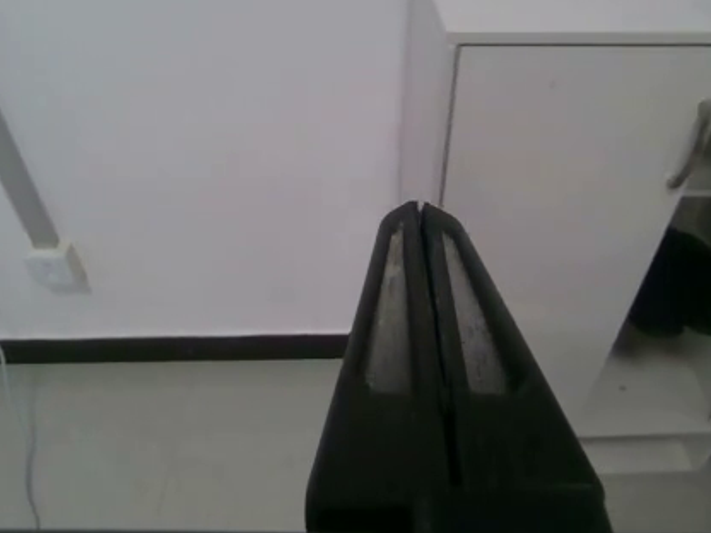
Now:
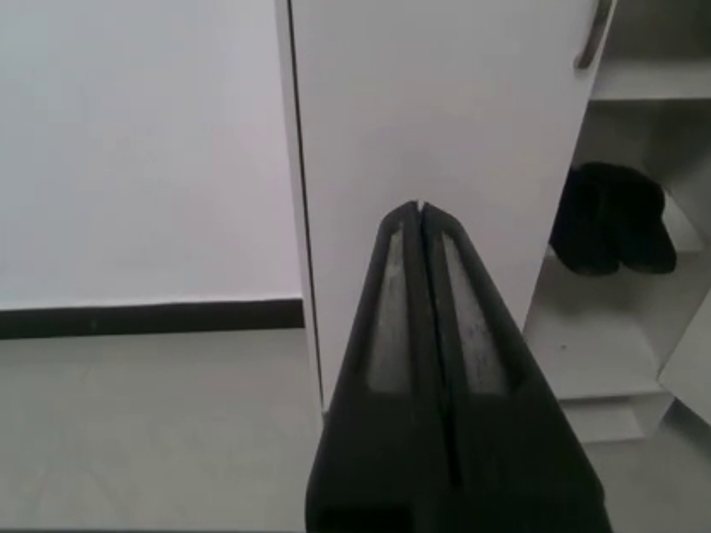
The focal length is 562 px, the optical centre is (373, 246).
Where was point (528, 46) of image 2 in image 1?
[634, 177]
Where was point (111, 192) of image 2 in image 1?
[227, 242]
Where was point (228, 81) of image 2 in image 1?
[340, 155]
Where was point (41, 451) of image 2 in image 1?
[158, 466]
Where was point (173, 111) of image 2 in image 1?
[290, 179]
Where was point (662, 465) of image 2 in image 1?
[708, 495]
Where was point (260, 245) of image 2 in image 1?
[350, 287]
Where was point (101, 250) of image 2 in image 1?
[210, 289]
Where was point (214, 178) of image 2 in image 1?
[317, 233]
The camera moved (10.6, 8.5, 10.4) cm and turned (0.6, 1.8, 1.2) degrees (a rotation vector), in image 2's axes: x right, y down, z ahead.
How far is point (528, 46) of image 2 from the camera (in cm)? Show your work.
Same point in image 1: (634, 177)
Lens distortion: small
Corrected for the turn = (634, 177) rotated by (-0.6, -1.8, -1.2) degrees = (611, 179)
Shift in y = 179 - 46 = 133 px
Pixels from centre = 179 - 246 = -67 px
Depth = (focal length · move down - pixels from centre · move ahead) / shift = (562 · 8.5 - (-67) · 10.4) / 133 = (4777 - (-696.8)) / 133 = 5473.8 / 133 = 41.2 cm
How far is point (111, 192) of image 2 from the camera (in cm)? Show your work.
Same point in image 1: (227, 242)
Lens distortion: small
Corrected for the turn = (227, 242) rotated by (-0.6, -1.8, -1.2) degrees = (208, 251)
Shift in x = 208 - 111 = 97 px
Pixels from centre = 208 - 373 = -165 px
Depth = (focal length · move right - pixels from centre · move ahead) / shift = (562 · 10.6 - (-165) · 10.4) / 97 = (5957.2 - (-1716)) / 97 = 7673.2 / 97 = 79.1 cm
